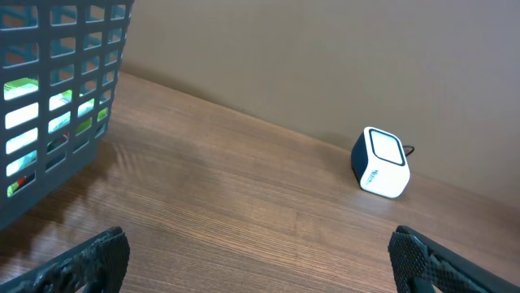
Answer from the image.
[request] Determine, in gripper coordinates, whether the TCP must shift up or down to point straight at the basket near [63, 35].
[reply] up
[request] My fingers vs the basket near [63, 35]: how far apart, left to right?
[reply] left by 142 millimeters
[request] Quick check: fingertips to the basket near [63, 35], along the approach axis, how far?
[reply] 134 millimeters
